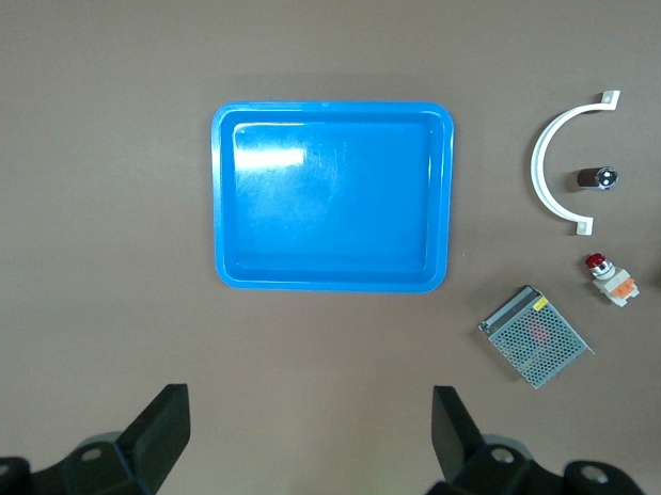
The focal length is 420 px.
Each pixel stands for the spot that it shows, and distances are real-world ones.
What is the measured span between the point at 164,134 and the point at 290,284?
0.941 feet

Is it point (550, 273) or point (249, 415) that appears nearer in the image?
point (550, 273)

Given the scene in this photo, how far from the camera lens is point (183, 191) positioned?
24.46 inches

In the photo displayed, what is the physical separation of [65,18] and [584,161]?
0.767 m

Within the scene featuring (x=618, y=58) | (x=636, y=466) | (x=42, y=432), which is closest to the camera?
(x=618, y=58)

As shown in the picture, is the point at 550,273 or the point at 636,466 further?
the point at 636,466

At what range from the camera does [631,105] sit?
0.569 metres

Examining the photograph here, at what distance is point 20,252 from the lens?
0.649 m

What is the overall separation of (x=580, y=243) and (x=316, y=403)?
0.473 meters

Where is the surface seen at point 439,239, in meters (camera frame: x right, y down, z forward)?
(0.156, -0.011, 0.591)

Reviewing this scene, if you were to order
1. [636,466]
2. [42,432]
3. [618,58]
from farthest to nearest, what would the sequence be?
[42,432], [636,466], [618,58]

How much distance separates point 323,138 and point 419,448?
20.27 inches

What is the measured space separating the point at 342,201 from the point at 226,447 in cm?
44.9

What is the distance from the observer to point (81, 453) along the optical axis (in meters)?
0.104

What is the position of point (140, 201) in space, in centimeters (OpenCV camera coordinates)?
(-28.7, -7.0, 62.7)

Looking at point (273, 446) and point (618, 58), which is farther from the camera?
point (273, 446)

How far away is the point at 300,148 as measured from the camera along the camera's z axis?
0.603m

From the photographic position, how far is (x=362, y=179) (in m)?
0.605

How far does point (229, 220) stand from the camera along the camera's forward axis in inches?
24.10

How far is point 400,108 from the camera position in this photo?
0.561 metres

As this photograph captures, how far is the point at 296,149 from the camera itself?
60.3cm

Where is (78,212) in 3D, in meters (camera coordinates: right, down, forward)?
(-0.386, -0.053, 0.635)

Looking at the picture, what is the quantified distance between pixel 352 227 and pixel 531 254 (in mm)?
268
